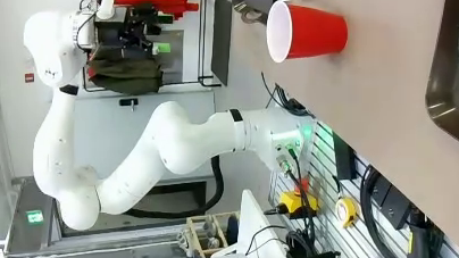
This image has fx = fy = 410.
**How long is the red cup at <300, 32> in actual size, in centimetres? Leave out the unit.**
12.9

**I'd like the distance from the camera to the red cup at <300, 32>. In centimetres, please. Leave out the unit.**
58.2

